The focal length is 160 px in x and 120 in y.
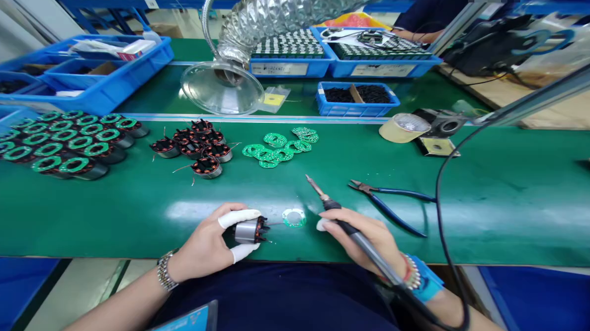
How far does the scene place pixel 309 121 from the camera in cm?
44.1

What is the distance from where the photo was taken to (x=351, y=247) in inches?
8.03

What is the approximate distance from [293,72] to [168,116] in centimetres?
46.4

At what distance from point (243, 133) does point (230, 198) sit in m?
0.217

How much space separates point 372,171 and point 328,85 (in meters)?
0.364

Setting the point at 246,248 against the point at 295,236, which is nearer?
the point at 246,248

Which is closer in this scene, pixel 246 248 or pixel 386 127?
pixel 246 248

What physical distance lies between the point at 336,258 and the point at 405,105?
0.972 metres

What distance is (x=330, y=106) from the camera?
43.0 centimetres

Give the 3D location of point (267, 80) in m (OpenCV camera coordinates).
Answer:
(-0.108, -0.432, 0.572)

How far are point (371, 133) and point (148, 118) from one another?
599 mm

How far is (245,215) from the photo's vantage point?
20.3 cm

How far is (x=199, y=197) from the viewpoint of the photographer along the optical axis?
0.285 meters

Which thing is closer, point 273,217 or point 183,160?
point 273,217

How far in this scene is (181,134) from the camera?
31.6cm

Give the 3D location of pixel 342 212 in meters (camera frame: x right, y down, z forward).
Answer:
(0.055, 0.075, 0.202)

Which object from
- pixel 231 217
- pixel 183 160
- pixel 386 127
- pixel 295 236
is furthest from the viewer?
pixel 386 127

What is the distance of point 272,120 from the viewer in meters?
0.422

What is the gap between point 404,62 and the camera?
0.594 meters

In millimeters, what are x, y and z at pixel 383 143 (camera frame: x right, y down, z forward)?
(217, -75, 431)

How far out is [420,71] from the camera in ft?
2.076

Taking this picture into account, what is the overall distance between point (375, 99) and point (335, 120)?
0.409ft

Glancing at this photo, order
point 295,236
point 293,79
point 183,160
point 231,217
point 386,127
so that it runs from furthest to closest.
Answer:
1. point 293,79
2. point 386,127
3. point 183,160
4. point 295,236
5. point 231,217
